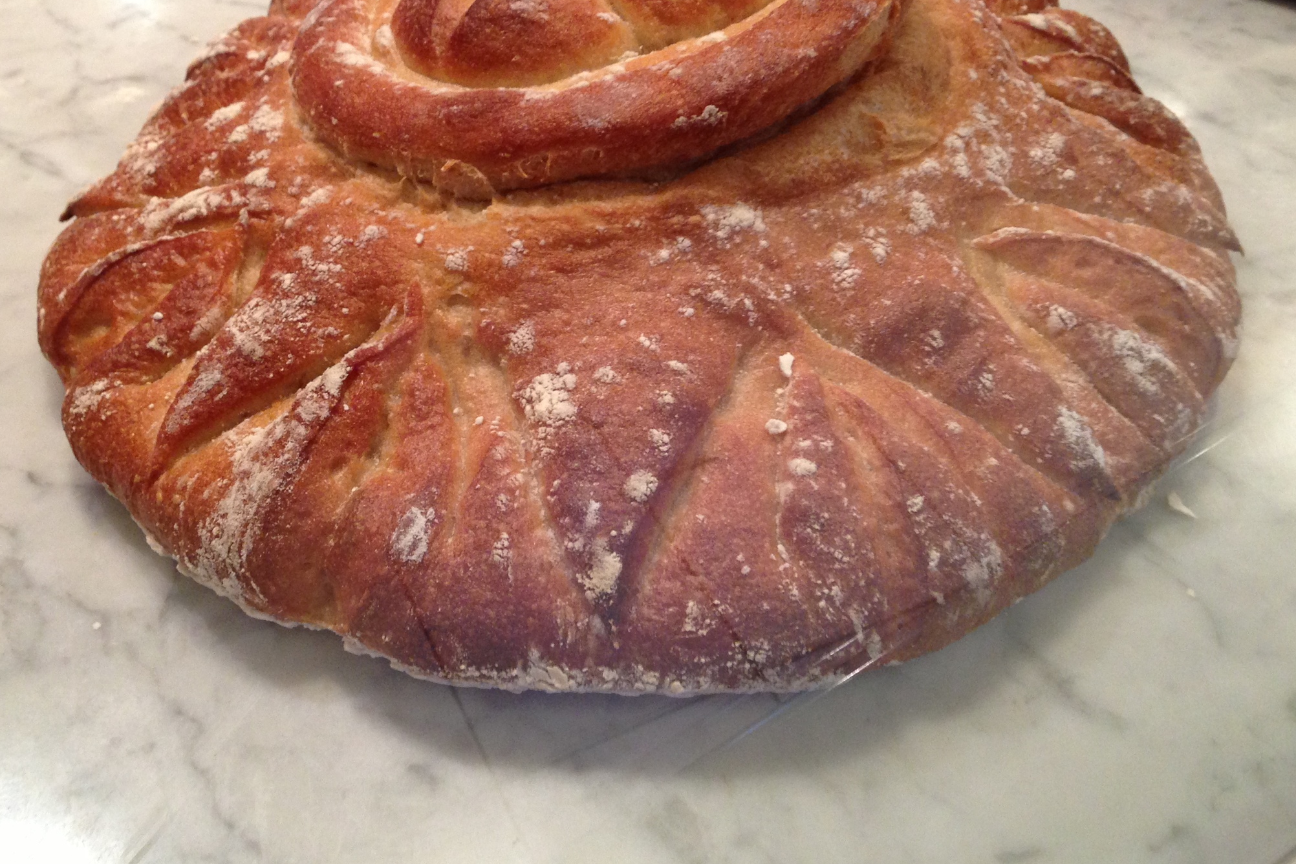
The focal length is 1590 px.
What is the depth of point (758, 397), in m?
0.386
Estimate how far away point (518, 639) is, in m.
0.367
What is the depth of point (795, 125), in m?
0.417
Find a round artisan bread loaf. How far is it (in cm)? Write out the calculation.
Pixel: (647, 285)
Edges: (41, 334), (1229, 237)
Apparent size = √((1229 − 41)² + (334 − 237)²) = 1192 px
Real size ≈ 30.0 cm
Depth = focal length × real size / apparent size = 1590 × 30.0 / 1192 = 40.0 cm
